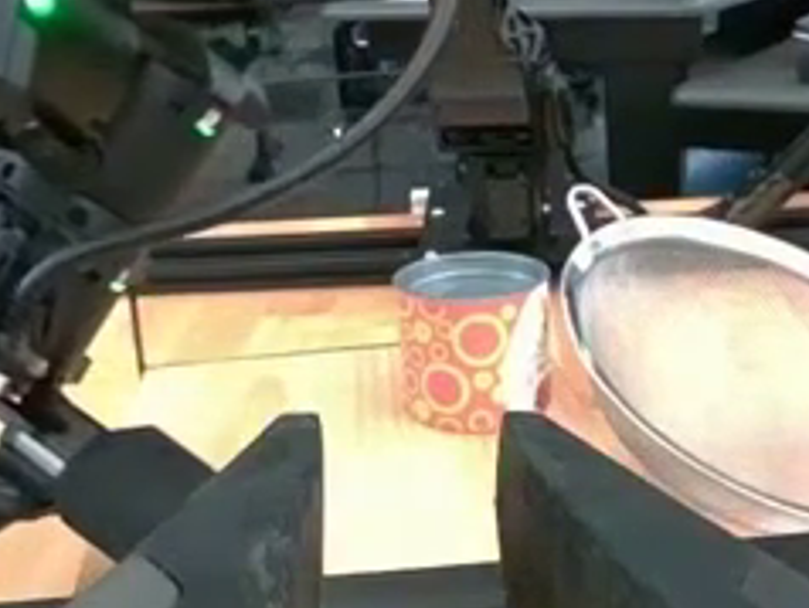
Prompt: gripper aperture needed for the red-labelled can at (470, 290) in centimeters?
Response: 5.7

Prompt: I want to know how far the red-labelled can at (470, 290) is from the camera. [centimeters]
Response: 45.6

